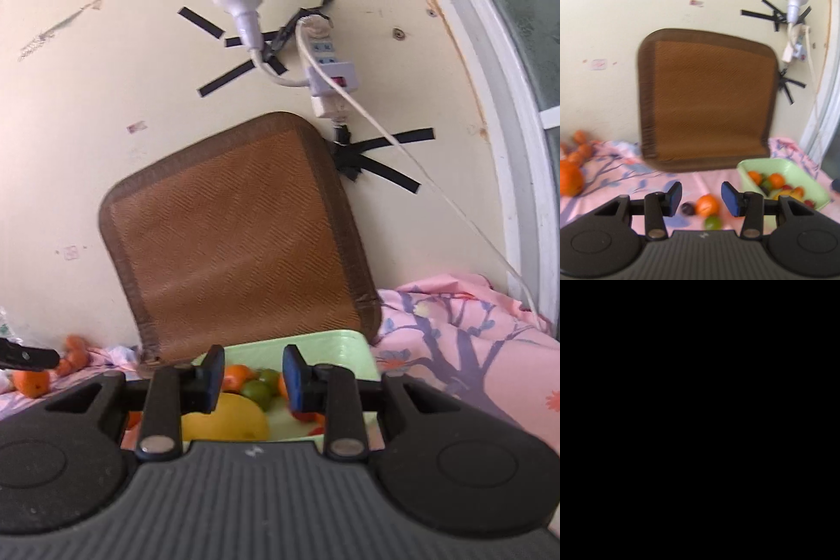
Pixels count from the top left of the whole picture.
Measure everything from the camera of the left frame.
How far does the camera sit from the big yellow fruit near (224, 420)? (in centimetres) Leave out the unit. 20.2
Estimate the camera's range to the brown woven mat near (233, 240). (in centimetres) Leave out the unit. 46.2
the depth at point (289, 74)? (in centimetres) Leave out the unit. 41.7
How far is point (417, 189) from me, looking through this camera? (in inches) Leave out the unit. 17.2
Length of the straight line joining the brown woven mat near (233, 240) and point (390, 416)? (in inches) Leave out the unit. 16.1
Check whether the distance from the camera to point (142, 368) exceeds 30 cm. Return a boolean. true
